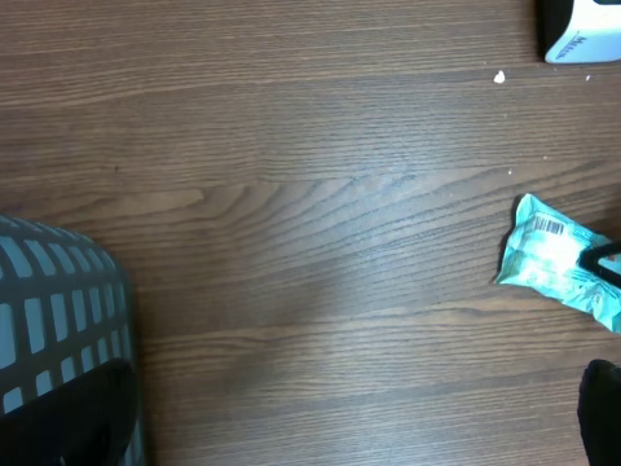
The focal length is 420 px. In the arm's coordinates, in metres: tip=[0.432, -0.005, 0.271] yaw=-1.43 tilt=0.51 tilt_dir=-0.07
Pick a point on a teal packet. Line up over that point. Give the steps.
Teal packet: at (547, 244)
Where the gripper would land: (314, 283)
Offset right in the image ≈ 0.204 m
Offset up in the image ≈ 0.038 m
Image right, in the arm's axes = (cos(yaw), sin(yaw)) = (cos(-1.43), sin(-1.43)) = (0.140, -0.990)
Image up, in the arm's axes = (-sin(yaw), cos(yaw)) = (0.990, 0.140)
Move = offset right · image right + offset up · image up = 0.204 · (0.140, -0.990) + 0.038 · (0.990, 0.140) = (0.066, -0.197) m
New position = tip + move = (0.432, -0.005) + (0.066, -0.197) = (0.498, -0.202) m
Distance to move = √(0.066² + (-0.197)²) = 0.208 m
Already lined up (within 0.02 m)? 0.208 ≥ 0.02, so no
